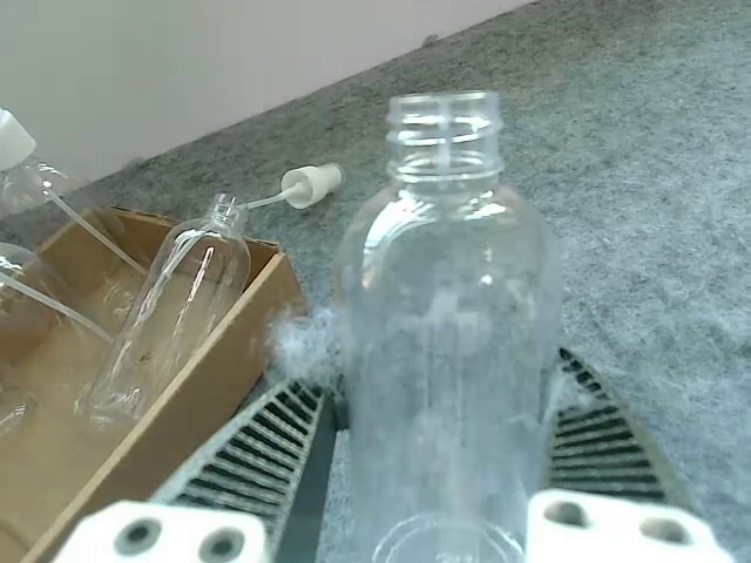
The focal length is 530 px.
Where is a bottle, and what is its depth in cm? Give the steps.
Location: (200, 272)
Edge pixels: (120, 419), (238, 202)
Span in the image = √((238 - 120)² + (419 - 202)²) = 247 px
Physical span ≈ 11.6 cm
Depth = focal length × physical span / span in the image = 530 × 11.6 / 247 = 24.9 cm
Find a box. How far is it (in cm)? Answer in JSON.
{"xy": [63, 472], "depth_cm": 23.6}
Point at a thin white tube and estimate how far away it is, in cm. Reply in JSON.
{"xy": [21, 287], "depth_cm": 20.9}
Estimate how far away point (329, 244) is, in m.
0.305
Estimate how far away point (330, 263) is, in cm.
29.4
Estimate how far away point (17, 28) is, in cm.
34.4
